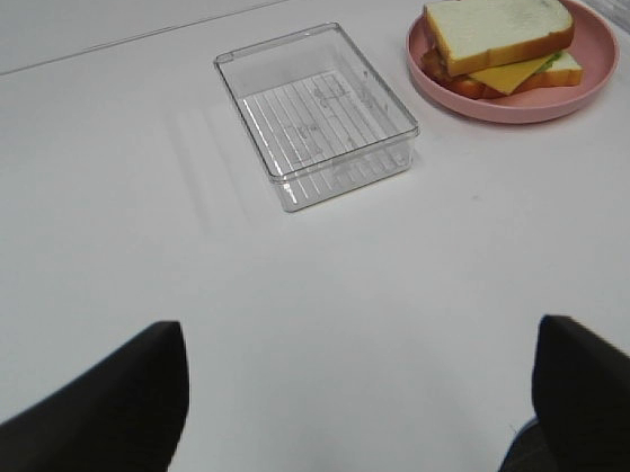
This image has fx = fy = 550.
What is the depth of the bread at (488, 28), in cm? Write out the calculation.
Real size ≈ 13.6 cm
Endpoints: (435, 41), (567, 10)
Size in pixels = sqrt((567 - 435)^2 + (41 - 10)^2) = 136 px
Depth = focal length * real size / size in pixels = 550 * 13.6 / 136 = 55.0 cm
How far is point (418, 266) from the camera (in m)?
0.43
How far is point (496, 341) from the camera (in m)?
0.39
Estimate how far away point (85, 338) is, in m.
0.41
